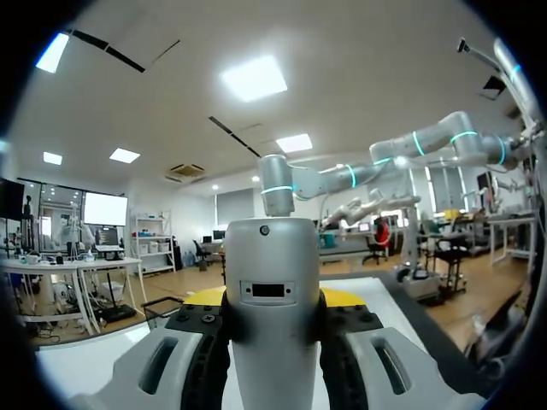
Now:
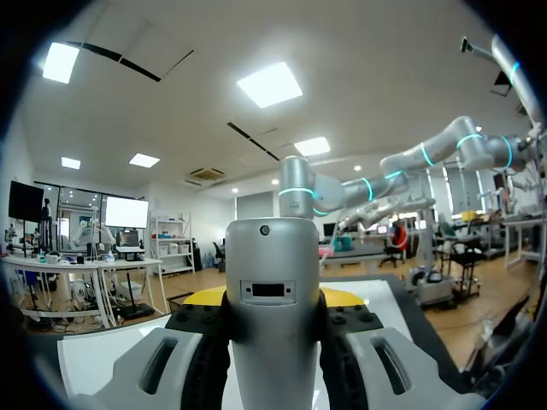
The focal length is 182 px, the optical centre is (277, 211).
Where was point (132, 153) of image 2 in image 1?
[113, 148]
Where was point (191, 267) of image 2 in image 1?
[172, 266]
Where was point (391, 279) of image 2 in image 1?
[383, 277]
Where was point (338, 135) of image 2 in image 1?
[322, 132]
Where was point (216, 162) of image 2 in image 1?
[197, 158]
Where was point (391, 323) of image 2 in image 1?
[390, 322]
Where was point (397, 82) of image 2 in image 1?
[385, 81]
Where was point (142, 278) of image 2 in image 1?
[122, 279]
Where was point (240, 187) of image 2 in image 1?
[220, 184]
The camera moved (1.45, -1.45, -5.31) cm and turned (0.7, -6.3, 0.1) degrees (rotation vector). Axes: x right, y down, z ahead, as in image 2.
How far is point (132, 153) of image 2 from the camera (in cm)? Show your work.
Same point in image 1: (113, 148)
Lens distortion: too large to triangulate
Depth by eye ≈ 259.4 cm
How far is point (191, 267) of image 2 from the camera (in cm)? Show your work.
Same point in image 1: (172, 266)
Lens distortion: too large to triangulate
Depth by eye ≈ 450.4 cm
